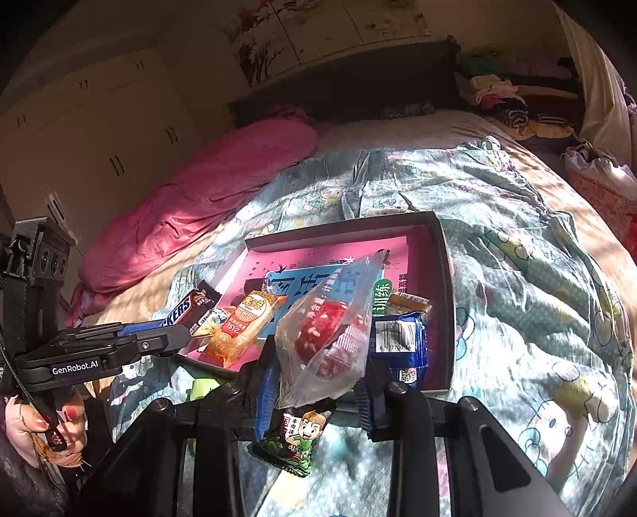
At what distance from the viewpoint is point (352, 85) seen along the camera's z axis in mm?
1505

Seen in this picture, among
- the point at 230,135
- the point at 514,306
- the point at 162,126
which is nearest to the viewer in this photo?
the point at 514,306

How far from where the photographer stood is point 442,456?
107 millimetres

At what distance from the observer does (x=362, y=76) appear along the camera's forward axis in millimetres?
1428

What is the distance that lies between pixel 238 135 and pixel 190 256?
570 mm

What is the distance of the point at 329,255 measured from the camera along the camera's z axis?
12.81 inches

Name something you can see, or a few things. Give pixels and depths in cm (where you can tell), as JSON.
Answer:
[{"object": "cartoon-print packet", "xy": [296, 438], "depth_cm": 14.9}, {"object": "quilt", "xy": [538, 298]}, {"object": "red ball snack", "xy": [330, 338]}]

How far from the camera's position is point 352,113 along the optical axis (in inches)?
64.78

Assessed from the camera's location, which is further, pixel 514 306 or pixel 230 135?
pixel 230 135

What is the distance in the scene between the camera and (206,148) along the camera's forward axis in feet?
2.657

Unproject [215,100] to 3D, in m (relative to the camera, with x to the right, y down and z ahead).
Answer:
(-1.109, -1.968, 2.001)

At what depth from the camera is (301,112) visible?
1120 mm

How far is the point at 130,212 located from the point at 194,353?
668 millimetres

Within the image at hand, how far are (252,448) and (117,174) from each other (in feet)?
8.566

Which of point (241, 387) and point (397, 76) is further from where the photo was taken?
point (397, 76)

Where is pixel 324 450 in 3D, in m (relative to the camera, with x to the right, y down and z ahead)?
(0.007, 0.133, 0.155)

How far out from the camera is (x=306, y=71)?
1566 mm
